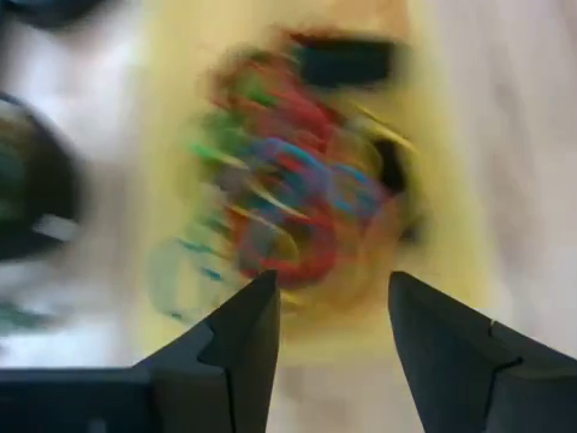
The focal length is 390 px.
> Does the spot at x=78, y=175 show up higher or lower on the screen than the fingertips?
Higher
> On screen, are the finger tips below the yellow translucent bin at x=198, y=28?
Yes
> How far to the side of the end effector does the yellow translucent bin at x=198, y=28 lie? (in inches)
Left 3.3 in
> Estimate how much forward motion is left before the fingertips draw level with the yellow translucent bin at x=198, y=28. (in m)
0.208 m
